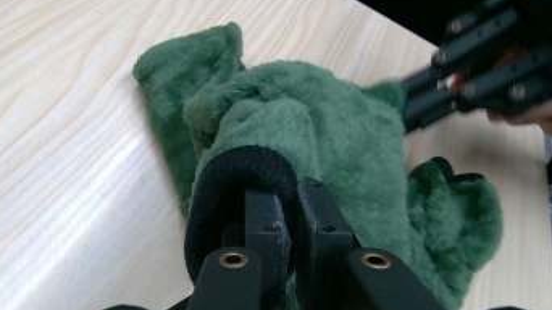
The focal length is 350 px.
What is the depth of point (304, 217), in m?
0.086
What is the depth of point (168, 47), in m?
0.227
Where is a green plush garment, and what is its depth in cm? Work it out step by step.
Position in the image: (431, 197)
Edges: (144, 95), (501, 224)
Span in the image = √((501 − 144)² + (224 − 95)²) = 380 px
Actual span ≈ 24.0 cm
Depth = focal length × actual span ÷ span in the image = 350 × 24.0 ÷ 380 = 22.1 cm
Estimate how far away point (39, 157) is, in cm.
19.0
